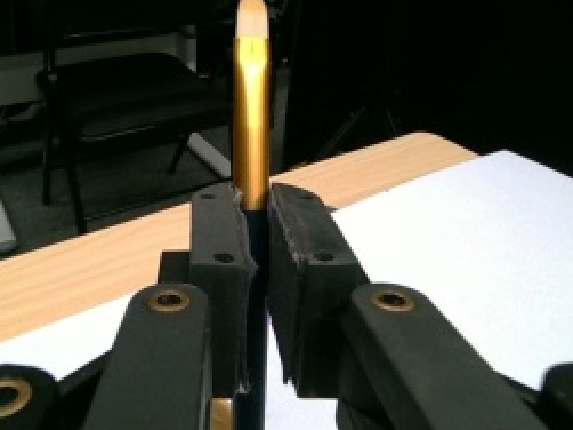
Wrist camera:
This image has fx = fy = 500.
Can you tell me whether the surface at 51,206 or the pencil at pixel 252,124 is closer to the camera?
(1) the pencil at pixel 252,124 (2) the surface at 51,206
(1)

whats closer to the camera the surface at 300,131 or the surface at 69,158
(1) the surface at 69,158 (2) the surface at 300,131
(1)

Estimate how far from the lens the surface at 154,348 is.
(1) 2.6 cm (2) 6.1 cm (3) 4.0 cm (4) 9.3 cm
(2)

